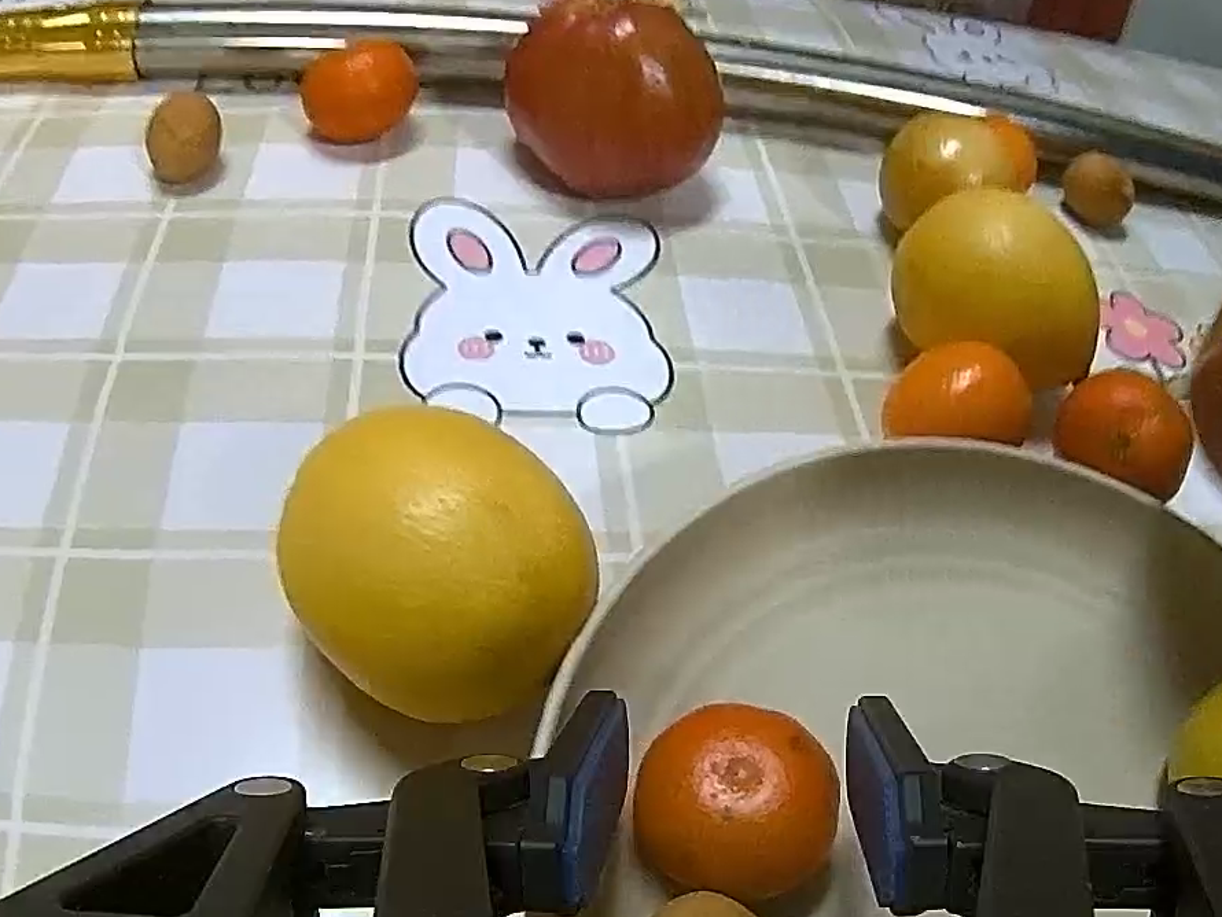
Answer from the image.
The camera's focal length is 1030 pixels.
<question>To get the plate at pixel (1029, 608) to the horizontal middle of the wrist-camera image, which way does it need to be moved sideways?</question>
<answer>Left.</answer>
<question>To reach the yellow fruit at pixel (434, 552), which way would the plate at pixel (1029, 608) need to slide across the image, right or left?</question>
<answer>Left.</answer>
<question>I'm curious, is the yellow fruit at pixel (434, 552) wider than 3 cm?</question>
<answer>Yes.</answer>
